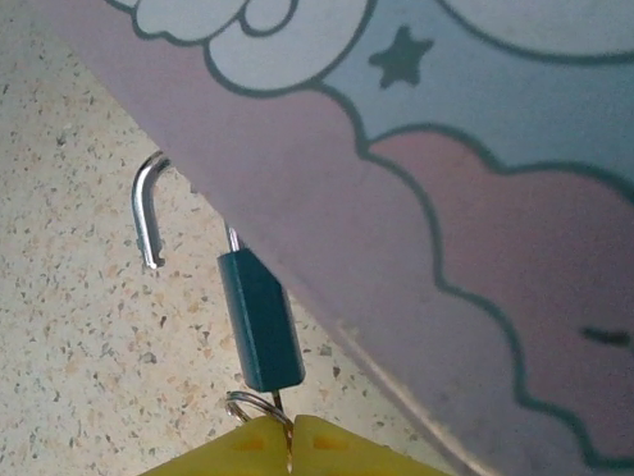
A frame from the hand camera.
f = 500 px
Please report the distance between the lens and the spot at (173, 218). Measured from the camera, the spot at (173, 218) is 0.159 m away.
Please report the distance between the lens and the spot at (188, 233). Measured from the camera, the spot at (188, 233) is 0.154 m away.
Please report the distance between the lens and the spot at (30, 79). Measured from the camera, the spot at (30, 79) is 0.224 m away.
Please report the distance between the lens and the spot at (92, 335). Measured from the camera, the spot at (92, 335) is 0.162 m away.
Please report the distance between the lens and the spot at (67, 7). Measured from the camera, the spot at (67, 7) is 0.078 m away.
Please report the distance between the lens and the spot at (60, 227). Measured from the camera, the spot at (60, 227) is 0.186 m away.
